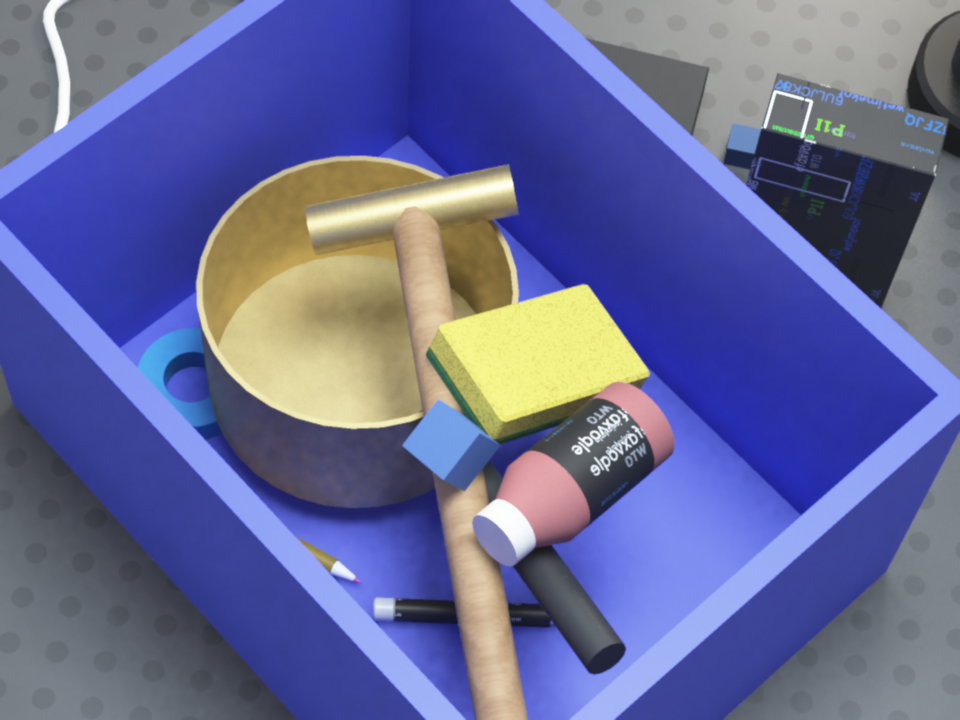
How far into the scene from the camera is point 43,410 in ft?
4.140

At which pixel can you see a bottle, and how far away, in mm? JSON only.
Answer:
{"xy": [575, 473], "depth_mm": 1115}

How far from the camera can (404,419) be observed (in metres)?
1.192

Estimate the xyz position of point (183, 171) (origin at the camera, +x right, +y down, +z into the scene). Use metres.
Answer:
(-0.158, -0.100, 1.240)

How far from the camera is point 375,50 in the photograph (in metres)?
1.299

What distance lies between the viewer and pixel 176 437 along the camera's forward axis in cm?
107.4

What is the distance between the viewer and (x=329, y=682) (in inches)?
44.25

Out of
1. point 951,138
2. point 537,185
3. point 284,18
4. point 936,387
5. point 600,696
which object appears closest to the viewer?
point 600,696

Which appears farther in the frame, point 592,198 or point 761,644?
point 592,198

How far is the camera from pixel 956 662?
1.273 metres

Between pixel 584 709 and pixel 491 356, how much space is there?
8.43 inches

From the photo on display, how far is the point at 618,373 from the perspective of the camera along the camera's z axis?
3.893 ft

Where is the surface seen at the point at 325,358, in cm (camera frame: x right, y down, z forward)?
(-8.7, -0.1, 131.3)

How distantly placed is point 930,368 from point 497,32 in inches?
11.66

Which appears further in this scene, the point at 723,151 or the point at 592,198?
the point at 723,151

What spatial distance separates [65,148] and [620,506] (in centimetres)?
37.4

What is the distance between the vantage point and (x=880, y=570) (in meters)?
1.277

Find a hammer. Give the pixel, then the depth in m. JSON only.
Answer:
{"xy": [426, 313], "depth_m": 1.195}

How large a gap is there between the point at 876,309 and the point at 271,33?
1.120ft
